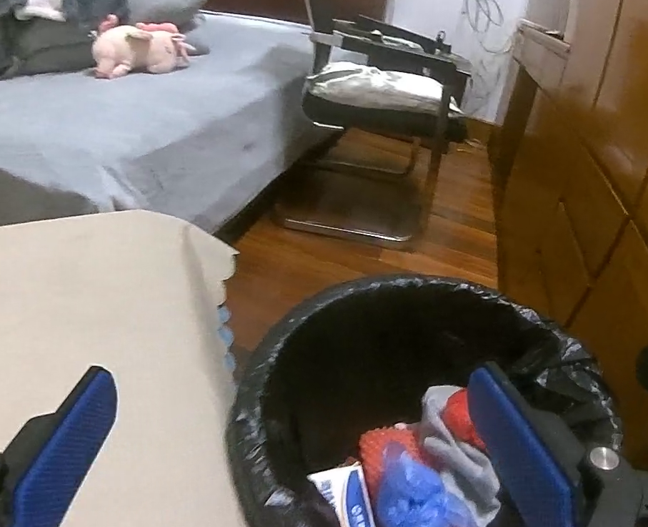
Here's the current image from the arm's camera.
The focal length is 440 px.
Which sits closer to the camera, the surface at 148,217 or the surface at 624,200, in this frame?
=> the surface at 148,217
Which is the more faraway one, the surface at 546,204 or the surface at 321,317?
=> the surface at 546,204
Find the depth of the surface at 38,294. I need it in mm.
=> 360 millimetres
